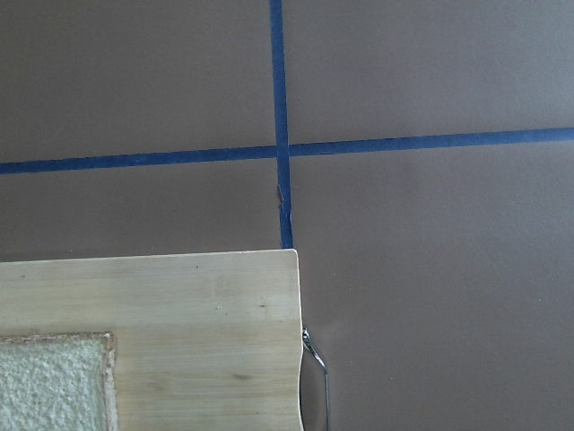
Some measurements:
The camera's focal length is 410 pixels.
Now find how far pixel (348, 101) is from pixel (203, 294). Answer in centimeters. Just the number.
20.2
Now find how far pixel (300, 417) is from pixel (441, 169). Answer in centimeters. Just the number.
23.5
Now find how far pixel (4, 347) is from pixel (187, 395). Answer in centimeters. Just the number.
15.6
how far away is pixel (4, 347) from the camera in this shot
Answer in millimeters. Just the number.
339
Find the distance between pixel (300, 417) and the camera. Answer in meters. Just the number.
0.334
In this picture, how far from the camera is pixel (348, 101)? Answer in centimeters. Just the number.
35.3
